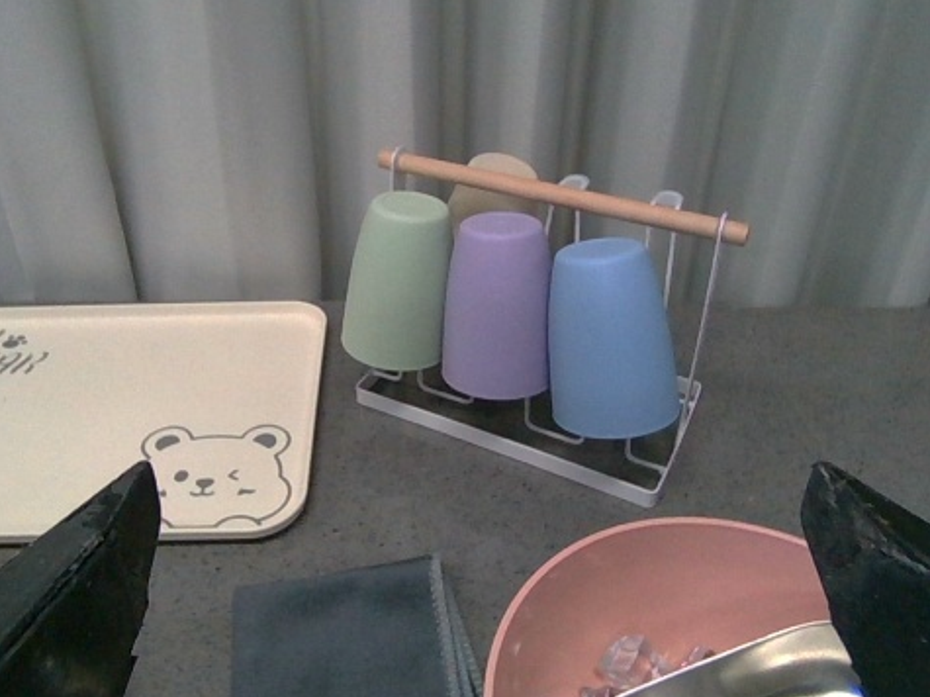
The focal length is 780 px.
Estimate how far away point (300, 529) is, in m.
0.492
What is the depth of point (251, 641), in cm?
41.3
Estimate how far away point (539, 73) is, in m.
0.643
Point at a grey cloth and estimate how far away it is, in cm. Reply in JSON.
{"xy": [357, 674], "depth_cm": 39.3}
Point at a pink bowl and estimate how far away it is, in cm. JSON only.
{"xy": [715, 582], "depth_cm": 36.6}
